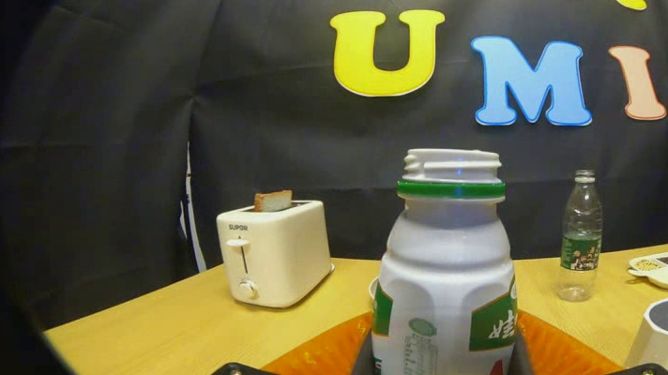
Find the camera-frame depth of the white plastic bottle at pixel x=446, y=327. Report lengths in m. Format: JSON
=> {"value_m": 0.085}
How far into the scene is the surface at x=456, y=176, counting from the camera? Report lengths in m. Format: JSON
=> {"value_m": 0.094}
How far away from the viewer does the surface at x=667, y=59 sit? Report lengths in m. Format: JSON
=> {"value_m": 0.474}
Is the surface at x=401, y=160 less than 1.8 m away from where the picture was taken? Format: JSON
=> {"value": true}
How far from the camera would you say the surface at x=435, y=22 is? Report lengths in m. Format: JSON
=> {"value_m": 0.733}
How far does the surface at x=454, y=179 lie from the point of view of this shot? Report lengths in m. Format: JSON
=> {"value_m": 0.094}
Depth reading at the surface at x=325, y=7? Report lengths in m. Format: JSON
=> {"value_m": 0.803}
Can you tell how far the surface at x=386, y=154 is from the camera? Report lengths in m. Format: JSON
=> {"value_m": 0.770}
